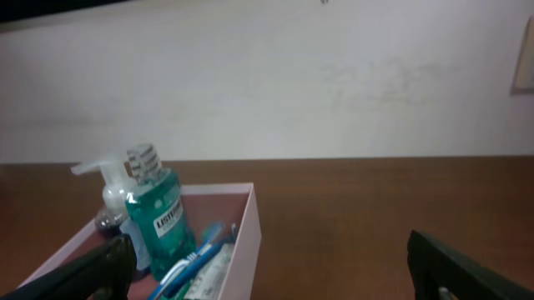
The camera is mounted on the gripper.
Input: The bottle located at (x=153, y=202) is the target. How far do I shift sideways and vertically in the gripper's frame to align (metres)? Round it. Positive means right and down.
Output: [-0.13, 0.11]
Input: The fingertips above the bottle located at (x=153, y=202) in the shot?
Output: no
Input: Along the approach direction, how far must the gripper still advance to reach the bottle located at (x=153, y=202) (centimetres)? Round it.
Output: 18
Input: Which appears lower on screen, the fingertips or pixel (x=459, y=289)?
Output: pixel (x=459, y=289)
